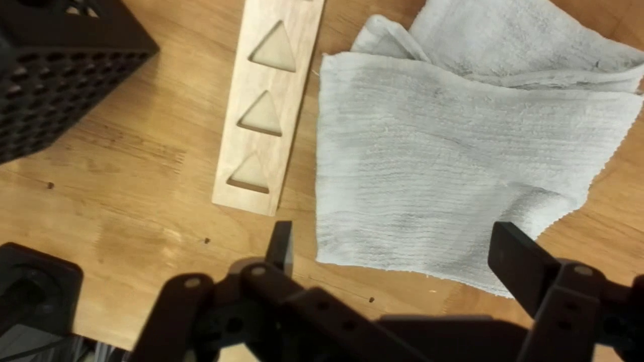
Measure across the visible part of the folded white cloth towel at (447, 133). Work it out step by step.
Physical size ≈ 21.4 cm
Opposite edges: (319, 109), (606, 163)
Size in the image = √((606 - 319)² + (163 - 109)²) = 292 px
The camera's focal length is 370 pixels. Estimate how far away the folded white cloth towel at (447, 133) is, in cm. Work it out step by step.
Distance = focal length × physical size / size in the image = 370 × 21.4 / 292 = 27.1 cm
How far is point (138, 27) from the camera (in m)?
0.267
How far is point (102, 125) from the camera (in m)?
0.301
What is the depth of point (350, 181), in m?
0.293
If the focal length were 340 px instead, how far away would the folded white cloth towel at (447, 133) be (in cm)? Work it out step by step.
Distance = focal length × physical size / size in the image = 340 × 21.4 / 292 = 24.9 cm
